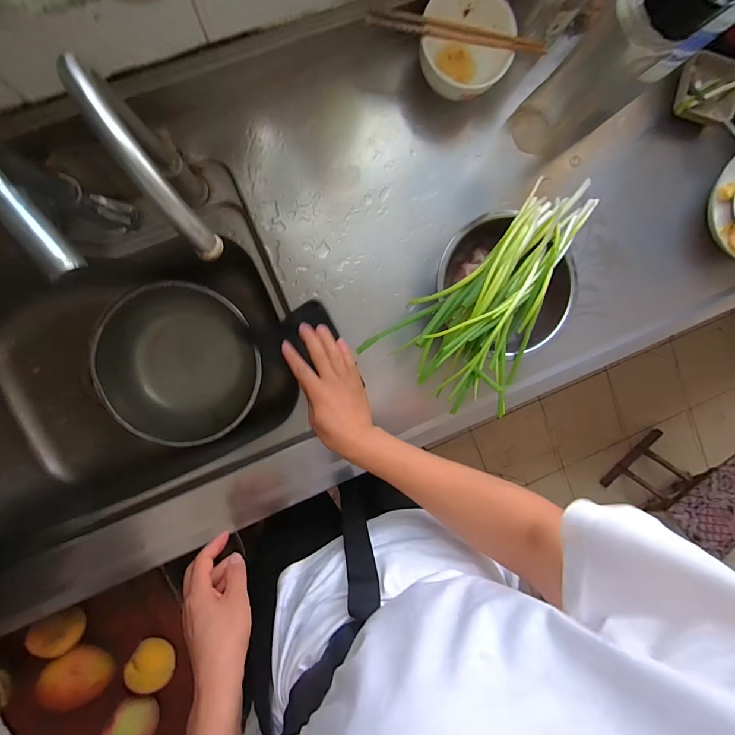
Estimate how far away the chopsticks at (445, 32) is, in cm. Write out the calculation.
Endpoints: (366, 14), (546, 52)
Actual size: about 21.6 cm
Size in the image = sqrt((546 - 366)^2 + (52 - 14)^2) = 184 px
Focal length: about 360 px
Depth = focal length * actual size / size in the image = 360 * 21.6 / 184 = 42.3 cm
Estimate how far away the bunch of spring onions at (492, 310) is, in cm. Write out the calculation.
Endpoints: (417, 370), (598, 202)
Actual size: about 30.4 cm
Size in the image = sqrt((598 - 417)^2 + (370 - 202)^2) = 247 px
Depth = focal length * actual size / size in the image = 360 * 30.4 / 247 = 44.3 cm
